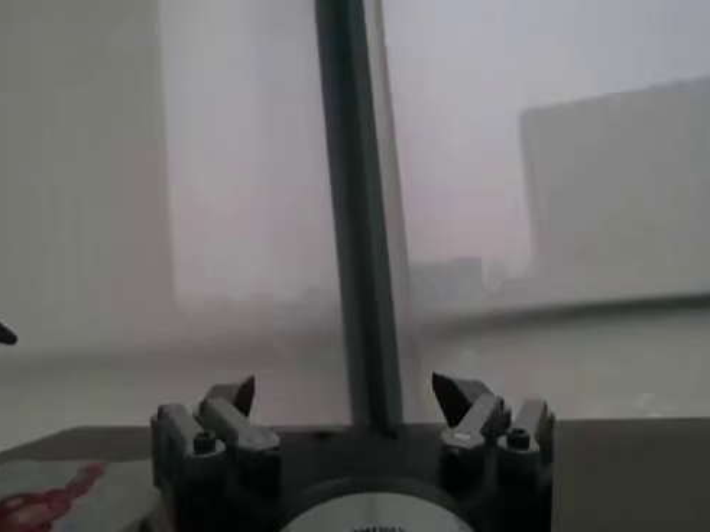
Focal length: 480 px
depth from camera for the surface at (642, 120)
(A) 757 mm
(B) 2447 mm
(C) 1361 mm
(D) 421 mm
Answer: A
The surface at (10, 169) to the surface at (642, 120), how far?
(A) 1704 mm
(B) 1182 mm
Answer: B
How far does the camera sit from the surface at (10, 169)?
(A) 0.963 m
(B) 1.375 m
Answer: A
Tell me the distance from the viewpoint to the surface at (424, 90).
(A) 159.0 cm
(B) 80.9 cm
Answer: B
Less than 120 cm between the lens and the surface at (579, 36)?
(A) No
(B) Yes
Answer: B
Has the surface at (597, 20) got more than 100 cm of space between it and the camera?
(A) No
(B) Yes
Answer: A
